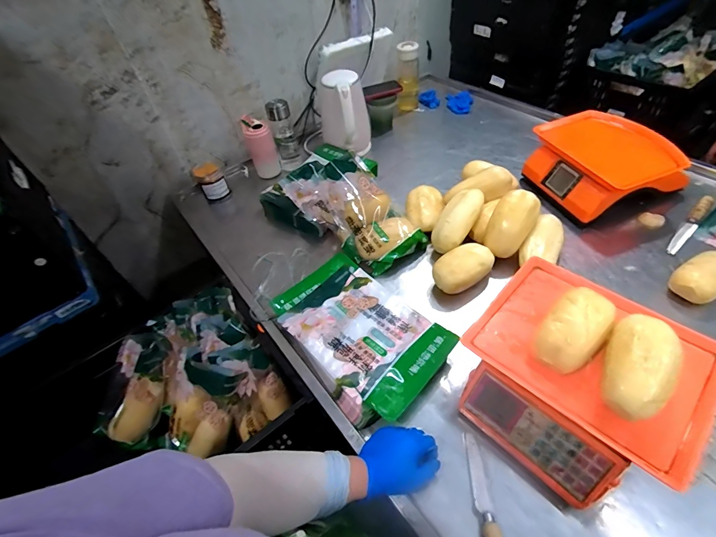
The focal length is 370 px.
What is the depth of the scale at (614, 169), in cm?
90.6
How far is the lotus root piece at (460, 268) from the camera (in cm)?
77.7
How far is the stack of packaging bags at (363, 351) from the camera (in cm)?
71.2
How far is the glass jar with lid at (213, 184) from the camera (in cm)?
106.1
